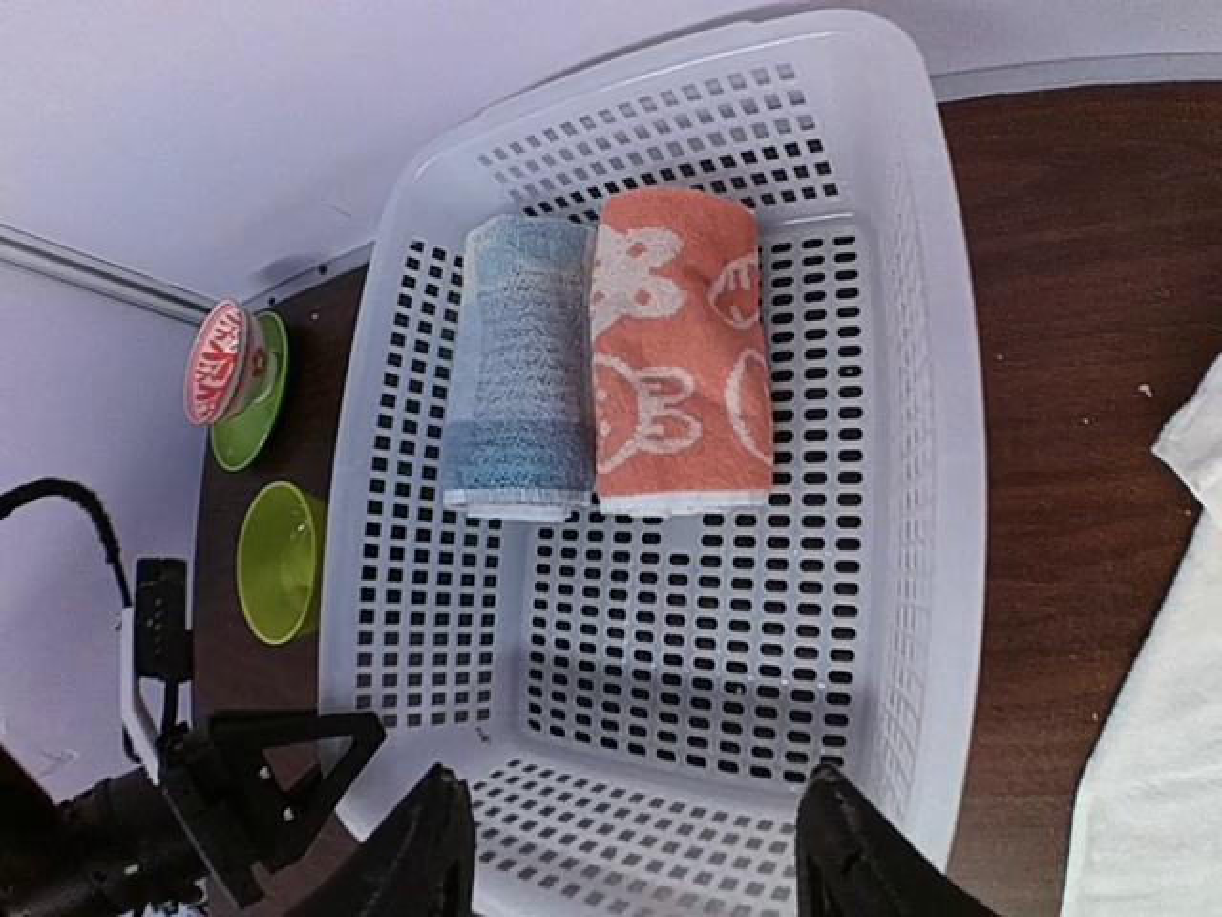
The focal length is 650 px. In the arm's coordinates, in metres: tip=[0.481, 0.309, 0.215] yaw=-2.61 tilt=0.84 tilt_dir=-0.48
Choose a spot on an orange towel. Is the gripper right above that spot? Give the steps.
Orange towel: pixel (676, 333)
Going straight down, the gripper lands at: (859, 683)
Gap right in the picture ≈ -0.047 m
Gap up in the picture ≈ 0.140 m
Picture right, in the arm's axes = (cos(yaw), sin(yaw)) = (cos(-2.61), sin(-2.61)) = (-0.862, -0.507)
Picture up, in the arm's axes = (-sin(yaw), cos(yaw)) = (0.507, -0.862)
Move = gap right · picture right + gap up · picture up = -0.047 · (-0.862, -0.507) + 0.140 · (0.507, -0.862) = (0.111, -0.097) m
Goal = tip + move = (0.481, 0.309) + (0.111, -0.097) = (0.592, 0.212) m
Distance to move = √(0.111² + (-0.097)²) = 0.147 m
Lined up (within 0.02 m)? 0.147 ≥ 0.02, so no
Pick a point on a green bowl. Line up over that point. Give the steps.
Green bowl: pixel (287, 520)
Going straight down, the gripper lands at: (859, 683)
Gap right in the picture ≈ -0.384 m
Gap up in the picture ≈ 0.101 m
Picture right, in the arm's axes = (cos(yaw), sin(yaw)) = (cos(-2.61), sin(-2.61)) = (-0.862, -0.507)
Picture up, in the arm's axes = (-sin(yaw), cos(yaw)) = (0.507, -0.862)
Move = gap right · picture right + gap up · picture up = -0.384 · (-0.862, -0.507) + 0.101 · (0.507, -0.862) = (0.382, 0.108) m
Goal = tip + move = (0.481, 0.309) + (0.382, 0.108) = (0.863, 0.417) m
Distance to move = √(0.382² + 0.108²) = 0.397 m
Lined up already (within 0.02 m)? 0.397 ≥ 0.02, so no
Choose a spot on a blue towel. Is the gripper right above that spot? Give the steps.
Blue towel: pixel (520, 411)
Going straight down, the gripper lands at: (859, 683)
Gap right in the picture ≈ -0.123 m
Gap up in the picture ≈ 0.122 m
Picture right, in the arm's axes = (cos(yaw), sin(yaw)) = (cos(-2.61), sin(-2.61)) = (-0.862, -0.507)
Picture up, in the arm's axes = (-sin(yaw), cos(yaw)) = (0.507, -0.862)
Move = gap right · picture right + gap up · picture up = -0.123 · (-0.862, -0.507) + 0.122 · (0.507, -0.862) = (0.168, -0.043) m
Goal = tip + move = (0.481, 0.309) + (0.168, -0.043) = (0.649, 0.266) m
Distance to move = √(0.168² + (-0.043)²) = 0.173 m
Lined up (within 0.02 m)? 0.173 ≥ 0.02, so no
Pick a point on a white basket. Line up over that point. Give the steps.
White basket: pixel (634, 686)
Going straight down, the gripper lands at: (859, 683)
Gap right in the picture ≈ -0.107 m
Gap up in the picture ≈ -0.001 m
Picture right, in the arm's axes = (cos(yaw), sin(yaw)) = (cos(-2.61), sin(-2.61)) = (-0.862, -0.507)
Picture up, in the arm's axes = (-sin(yaw), cos(yaw)) = (0.507, -0.862)
Move = gap right · picture right + gap up · picture up = -0.107 · (-0.862, -0.507) + (-0.001) · (0.507, -0.862) = (0.092, 0.055) m
Goal = tip + move = (0.481, 0.309) + (0.092, 0.055) = (0.573, 0.364) m
Distance to move = √(0.092² + 0.055²) = 0.107 m
Lined up already (within 0.02 m)? 0.107 ≥ 0.02, so no
